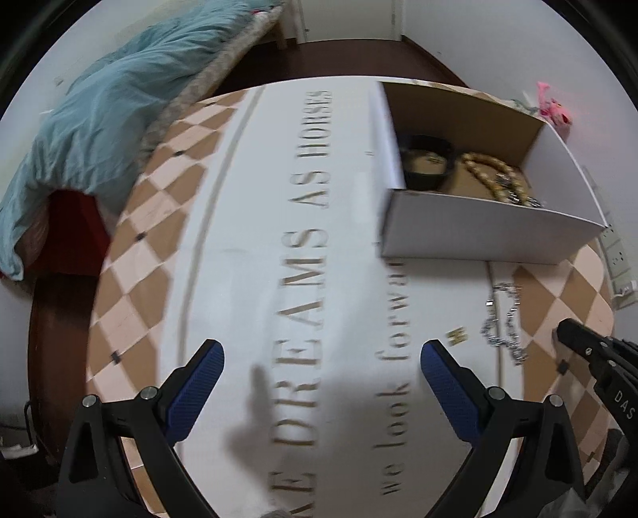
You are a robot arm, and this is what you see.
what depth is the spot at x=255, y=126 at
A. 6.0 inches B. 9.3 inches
B
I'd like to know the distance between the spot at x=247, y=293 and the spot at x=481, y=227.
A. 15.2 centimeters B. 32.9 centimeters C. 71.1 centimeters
A
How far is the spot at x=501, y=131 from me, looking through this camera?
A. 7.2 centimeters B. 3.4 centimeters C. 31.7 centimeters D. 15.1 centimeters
D
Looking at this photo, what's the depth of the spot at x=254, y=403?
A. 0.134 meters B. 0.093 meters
A
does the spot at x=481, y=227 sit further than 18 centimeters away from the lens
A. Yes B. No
B
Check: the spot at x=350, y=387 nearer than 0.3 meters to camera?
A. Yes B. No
A
